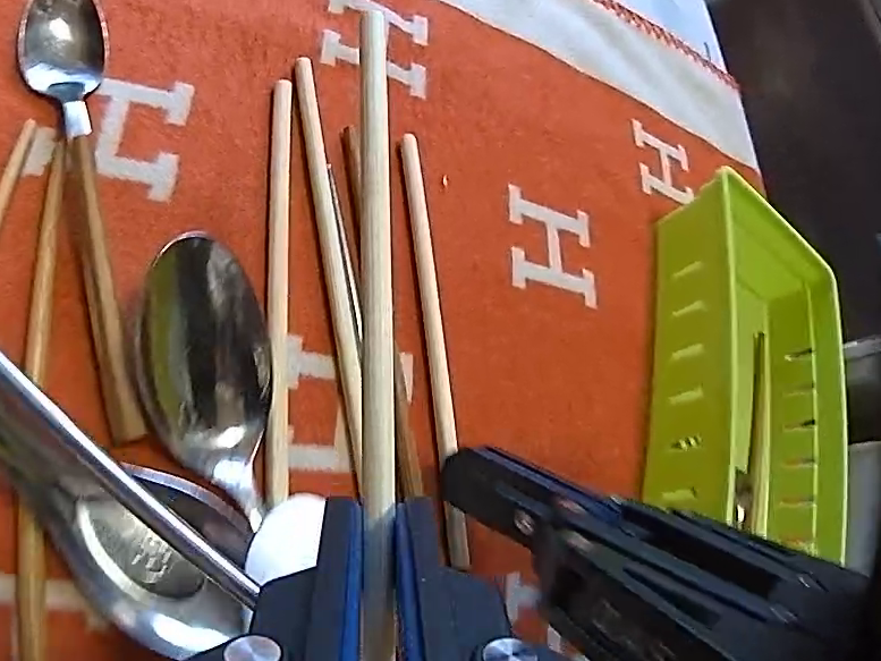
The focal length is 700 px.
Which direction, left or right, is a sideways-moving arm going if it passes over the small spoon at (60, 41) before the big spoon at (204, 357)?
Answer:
Right.
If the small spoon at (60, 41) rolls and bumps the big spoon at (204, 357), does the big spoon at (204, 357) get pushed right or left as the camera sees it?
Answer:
Right.
